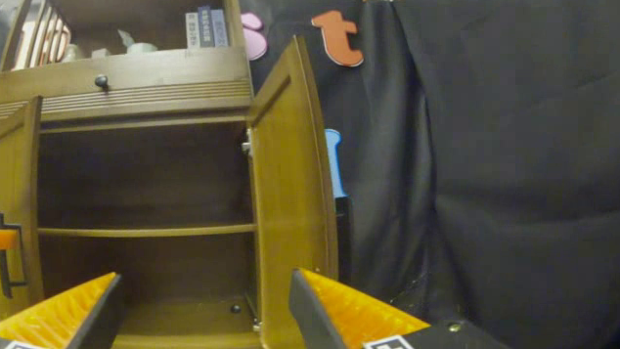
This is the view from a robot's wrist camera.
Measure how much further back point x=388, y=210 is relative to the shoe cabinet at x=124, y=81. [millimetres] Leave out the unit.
630
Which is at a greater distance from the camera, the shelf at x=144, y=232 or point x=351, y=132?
point x=351, y=132
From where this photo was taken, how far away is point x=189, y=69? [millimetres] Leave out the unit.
526
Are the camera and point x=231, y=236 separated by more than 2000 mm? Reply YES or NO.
NO
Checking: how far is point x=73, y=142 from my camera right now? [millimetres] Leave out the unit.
532
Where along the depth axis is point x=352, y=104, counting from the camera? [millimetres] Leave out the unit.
1143
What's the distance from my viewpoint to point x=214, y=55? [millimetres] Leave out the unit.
550
